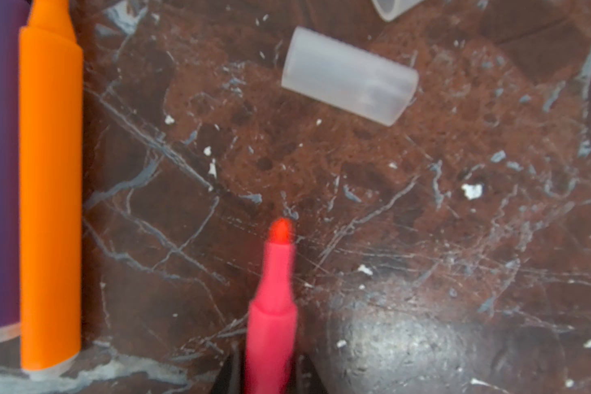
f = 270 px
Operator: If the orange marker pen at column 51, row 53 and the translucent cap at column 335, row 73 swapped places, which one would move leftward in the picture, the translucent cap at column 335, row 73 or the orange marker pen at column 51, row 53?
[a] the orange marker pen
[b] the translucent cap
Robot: b
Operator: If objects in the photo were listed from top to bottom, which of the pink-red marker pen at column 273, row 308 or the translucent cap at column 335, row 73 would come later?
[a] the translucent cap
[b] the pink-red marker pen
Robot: b
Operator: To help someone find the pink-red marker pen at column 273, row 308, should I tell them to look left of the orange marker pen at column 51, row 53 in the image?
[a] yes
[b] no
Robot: b
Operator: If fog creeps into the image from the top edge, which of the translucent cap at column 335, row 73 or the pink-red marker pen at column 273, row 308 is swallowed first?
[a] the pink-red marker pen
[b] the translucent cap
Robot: b
